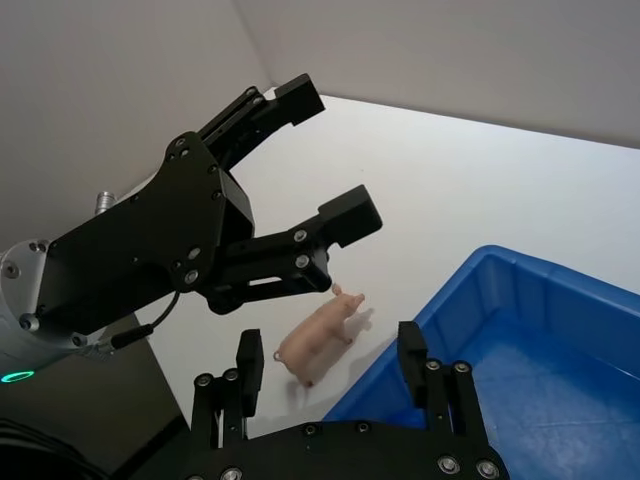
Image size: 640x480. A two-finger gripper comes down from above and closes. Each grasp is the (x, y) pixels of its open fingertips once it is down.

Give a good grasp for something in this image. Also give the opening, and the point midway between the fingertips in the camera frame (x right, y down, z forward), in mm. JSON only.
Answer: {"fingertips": [[318, 304], [373, 336]], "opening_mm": 70, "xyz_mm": [24, 73, 368]}

